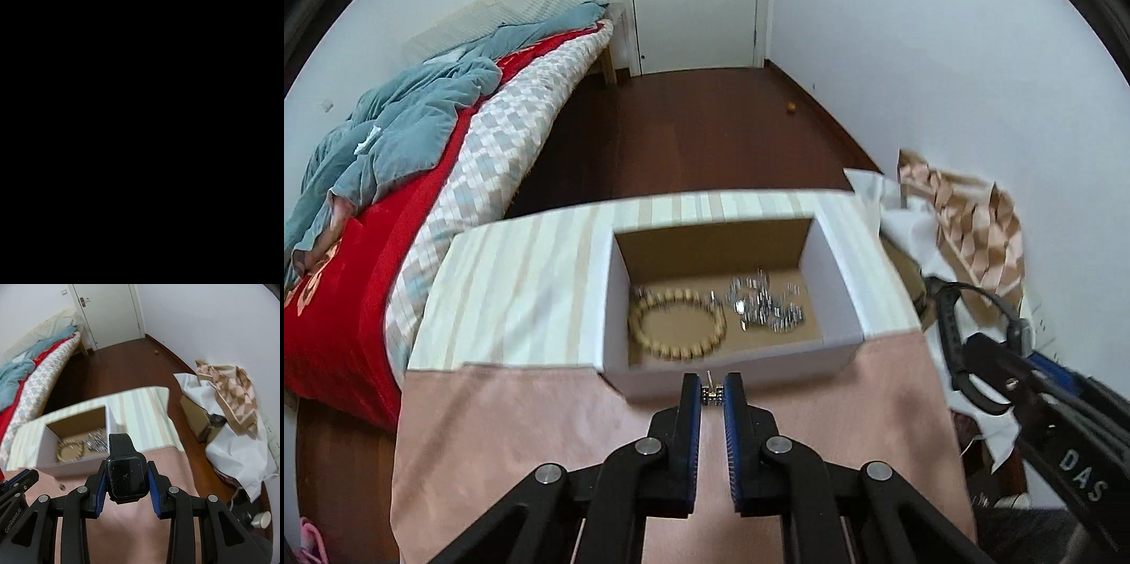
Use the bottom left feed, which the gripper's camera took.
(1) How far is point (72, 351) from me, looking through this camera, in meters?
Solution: 1.163 meters
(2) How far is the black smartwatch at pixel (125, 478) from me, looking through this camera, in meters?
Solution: 0.095 meters
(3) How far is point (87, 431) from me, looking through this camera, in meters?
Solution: 0.325 meters
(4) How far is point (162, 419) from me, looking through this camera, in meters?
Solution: 0.323 meters
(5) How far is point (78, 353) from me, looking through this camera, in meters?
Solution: 1.894 meters
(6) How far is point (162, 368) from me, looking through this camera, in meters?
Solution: 1.268 meters
